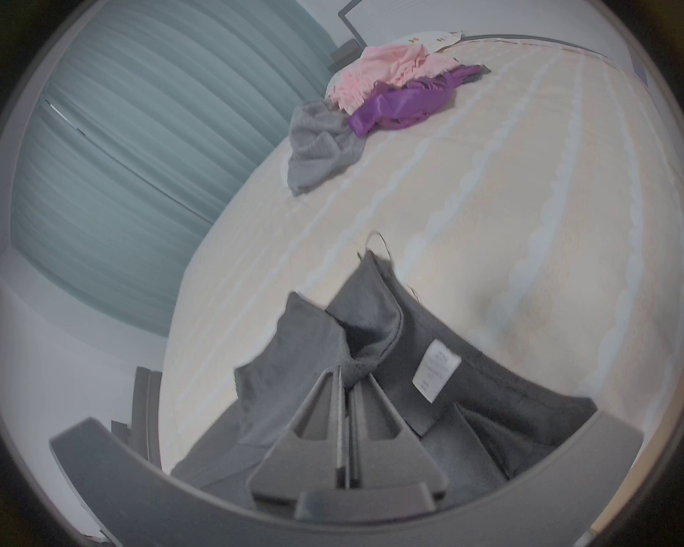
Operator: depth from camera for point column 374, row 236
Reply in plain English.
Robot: The distance between the lens and point column 374, row 236 is 17.4 cm.
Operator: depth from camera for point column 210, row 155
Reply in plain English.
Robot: The distance between the lens and point column 210, row 155 is 100.8 cm.
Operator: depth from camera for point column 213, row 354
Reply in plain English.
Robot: The distance between the lens and point column 213, row 354 is 27.5 cm.
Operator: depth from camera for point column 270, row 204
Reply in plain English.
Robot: The distance between the lens and point column 270, row 204 is 40.2 cm.
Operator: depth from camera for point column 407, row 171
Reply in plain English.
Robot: The distance between the lens and point column 407, row 171 is 18.7 cm.
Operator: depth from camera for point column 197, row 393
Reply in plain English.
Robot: The distance between the lens and point column 197, row 393 is 26.4 cm.
